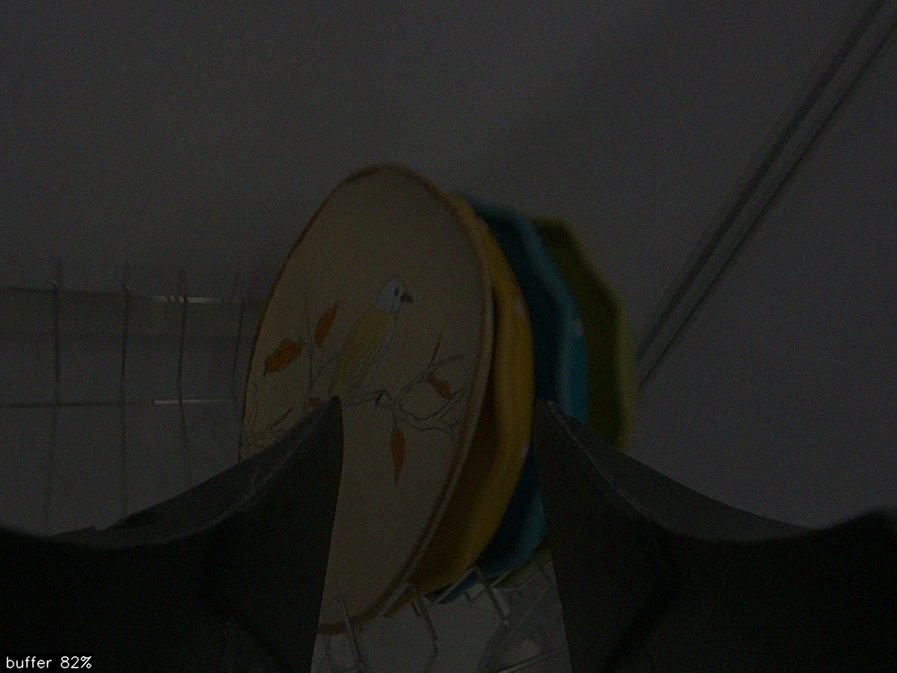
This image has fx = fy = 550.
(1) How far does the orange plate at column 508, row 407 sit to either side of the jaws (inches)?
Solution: 0.9 inches right, roughly.
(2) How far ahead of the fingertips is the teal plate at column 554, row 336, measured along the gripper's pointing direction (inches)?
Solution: The teal plate at column 554, row 336 is 2.2 inches ahead.
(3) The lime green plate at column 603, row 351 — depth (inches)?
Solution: It's about 8.9 inches away.
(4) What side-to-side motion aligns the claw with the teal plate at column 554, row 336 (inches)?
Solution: 1.7 inches right, approximately.
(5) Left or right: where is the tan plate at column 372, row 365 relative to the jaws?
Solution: It's left for the tan plate at column 372, row 365.
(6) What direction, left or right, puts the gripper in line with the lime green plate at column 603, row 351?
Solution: Right, judging by the image.
